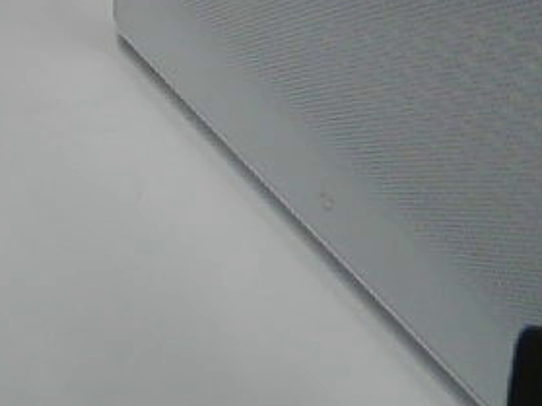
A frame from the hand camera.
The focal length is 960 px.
For this image, is the camera closer to pixel (422, 302) or not, when compared with pixel (115, 146)? True or false?
true
How far back from the lens is pixel (33, 257)? Roughly is fine.
17 inches
Order pixel (135, 162) and pixel (304, 391) by distance to the camera: which is closest?
pixel (304, 391)
Which is at less depth: pixel (298, 263) or pixel (94, 32)?
pixel (298, 263)
I want to know how far pixel (33, 257) is from pixel (298, 263). Roughly is fine.
5 inches
